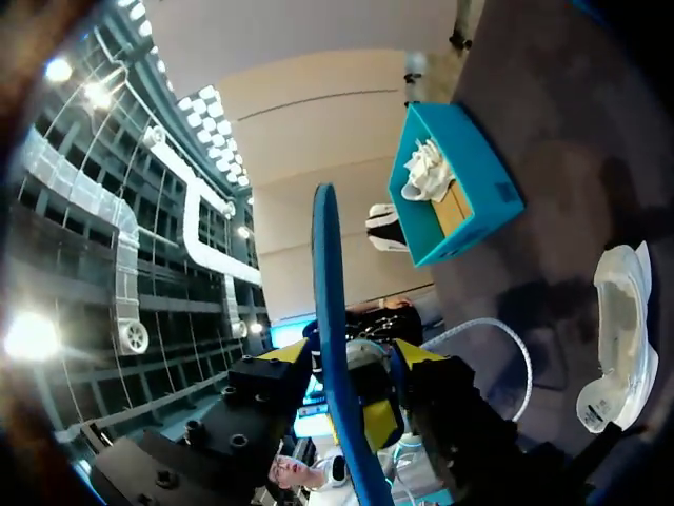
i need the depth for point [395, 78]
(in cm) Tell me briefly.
Point [395, 78] appears at a camera distance of 159.5 cm.
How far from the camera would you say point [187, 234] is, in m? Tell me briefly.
Looking through the camera, point [187, 234] is about 4.800 m away.
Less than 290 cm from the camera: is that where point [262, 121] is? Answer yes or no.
yes
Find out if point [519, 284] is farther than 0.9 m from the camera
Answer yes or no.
no
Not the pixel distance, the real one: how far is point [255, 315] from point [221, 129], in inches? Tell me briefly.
Taking depth into account, point [255, 315] and point [221, 129] are 245.3 in apart.
